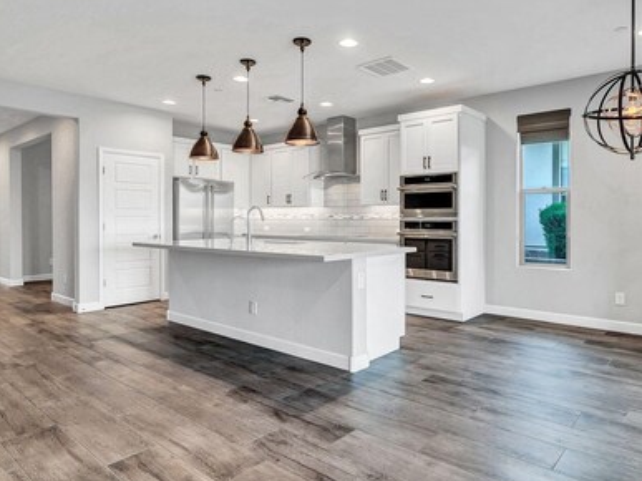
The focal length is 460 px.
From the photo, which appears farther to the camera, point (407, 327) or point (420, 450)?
point (407, 327)

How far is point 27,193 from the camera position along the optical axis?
923 centimetres

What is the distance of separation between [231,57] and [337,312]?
2.58 m

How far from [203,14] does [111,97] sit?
3105mm

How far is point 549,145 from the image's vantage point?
508 cm

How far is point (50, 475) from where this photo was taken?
237 centimetres

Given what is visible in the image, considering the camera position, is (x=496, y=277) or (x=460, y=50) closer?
(x=460, y=50)

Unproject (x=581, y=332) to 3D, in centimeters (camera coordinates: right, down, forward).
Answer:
(271, 95, 459)

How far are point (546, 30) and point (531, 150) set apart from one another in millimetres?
1952

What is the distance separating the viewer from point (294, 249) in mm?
4057

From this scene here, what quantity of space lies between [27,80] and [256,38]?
3082 mm

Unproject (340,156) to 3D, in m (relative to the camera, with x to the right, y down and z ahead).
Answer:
(0.32, -1.24, 6.77)

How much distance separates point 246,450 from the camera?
253 cm

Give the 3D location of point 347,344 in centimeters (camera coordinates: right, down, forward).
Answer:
(23, 81, 367)

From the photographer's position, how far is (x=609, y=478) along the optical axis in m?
2.09

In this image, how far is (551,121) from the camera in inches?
194

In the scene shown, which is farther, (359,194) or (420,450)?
(359,194)

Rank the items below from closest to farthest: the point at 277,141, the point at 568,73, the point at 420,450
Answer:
the point at 420,450, the point at 568,73, the point at 277,141

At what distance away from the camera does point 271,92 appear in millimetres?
5555

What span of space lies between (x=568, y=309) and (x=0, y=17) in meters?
5.86

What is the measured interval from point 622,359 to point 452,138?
2805 millimetres

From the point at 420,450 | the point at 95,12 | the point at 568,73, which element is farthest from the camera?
the point at 568,73

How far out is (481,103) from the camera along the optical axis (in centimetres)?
556
